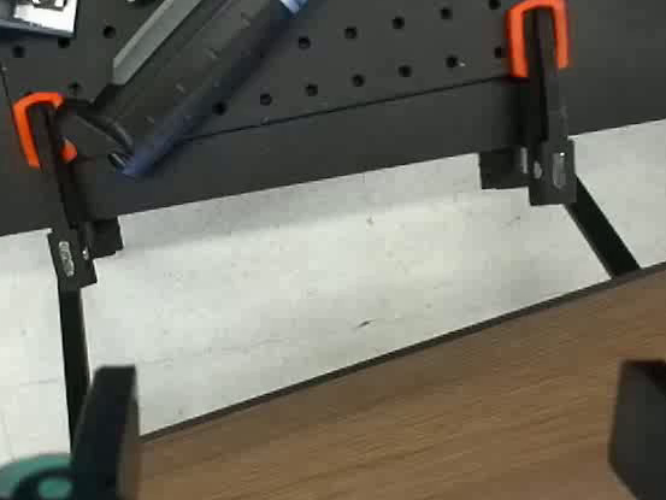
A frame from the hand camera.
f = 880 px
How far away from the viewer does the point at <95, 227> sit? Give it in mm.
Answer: 574 mm
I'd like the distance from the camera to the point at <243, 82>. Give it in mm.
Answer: 538 mm
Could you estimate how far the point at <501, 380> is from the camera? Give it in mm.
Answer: 635 mm
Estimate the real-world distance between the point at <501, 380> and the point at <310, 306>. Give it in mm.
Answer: 788 mm
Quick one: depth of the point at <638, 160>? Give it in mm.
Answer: 1413 mm
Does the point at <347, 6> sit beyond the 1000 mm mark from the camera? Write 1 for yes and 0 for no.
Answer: 0
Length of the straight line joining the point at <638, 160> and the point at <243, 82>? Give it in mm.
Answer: 1015 mm
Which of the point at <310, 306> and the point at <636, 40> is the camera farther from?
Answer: The point at <310, 306>
